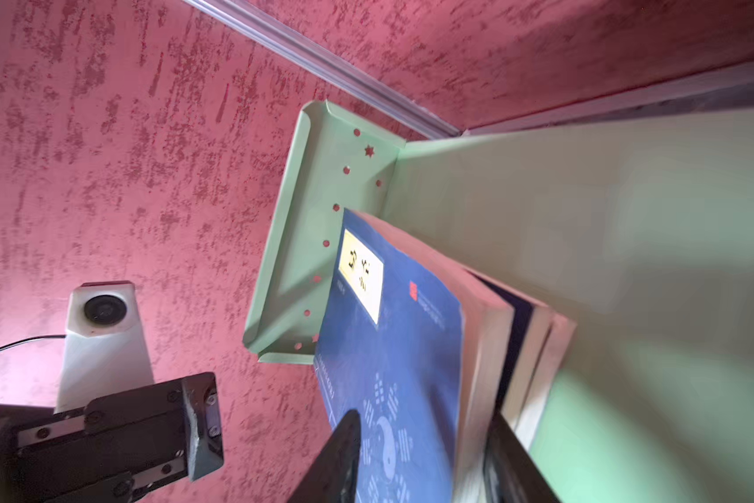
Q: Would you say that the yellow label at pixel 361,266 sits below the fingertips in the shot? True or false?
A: False
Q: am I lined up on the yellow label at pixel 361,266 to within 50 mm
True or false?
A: True
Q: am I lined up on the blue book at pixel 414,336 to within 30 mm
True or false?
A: True
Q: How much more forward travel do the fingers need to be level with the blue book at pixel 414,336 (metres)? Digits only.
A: 0.030
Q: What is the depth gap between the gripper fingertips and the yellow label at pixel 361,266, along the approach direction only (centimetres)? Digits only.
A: 10.3
